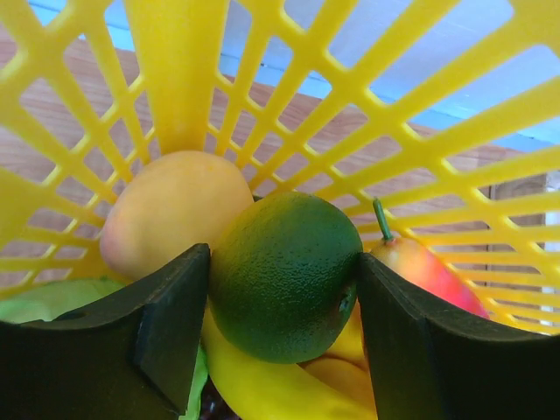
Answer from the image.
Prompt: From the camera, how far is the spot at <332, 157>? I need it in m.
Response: 0.138 m

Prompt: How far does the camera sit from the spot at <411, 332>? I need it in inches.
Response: 3.3 in

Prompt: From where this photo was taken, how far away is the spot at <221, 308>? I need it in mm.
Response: 132 mm

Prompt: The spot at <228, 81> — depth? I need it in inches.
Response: 5.3 in

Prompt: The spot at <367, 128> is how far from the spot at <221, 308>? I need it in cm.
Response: 8.5 cm

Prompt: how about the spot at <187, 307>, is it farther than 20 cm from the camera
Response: no

